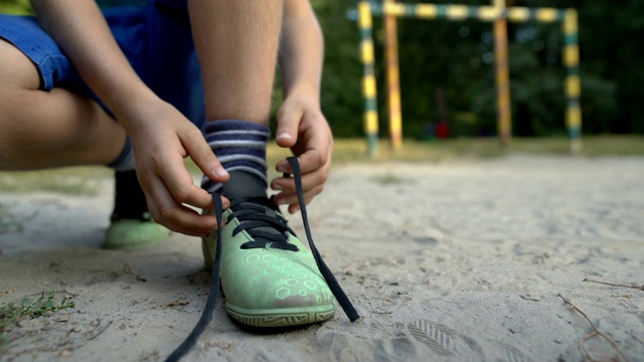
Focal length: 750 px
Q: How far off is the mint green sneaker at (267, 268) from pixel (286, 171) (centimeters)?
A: 9.5 centimeters.
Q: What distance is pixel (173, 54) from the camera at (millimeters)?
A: 786 millimeters.
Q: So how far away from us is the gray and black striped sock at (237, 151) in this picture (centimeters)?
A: 66.0 centimeters.
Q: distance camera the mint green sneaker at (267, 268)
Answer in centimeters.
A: 58.0 centimeters.
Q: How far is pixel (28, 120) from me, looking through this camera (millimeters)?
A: 673 millimeters.
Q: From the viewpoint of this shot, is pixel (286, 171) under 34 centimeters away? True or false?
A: False.
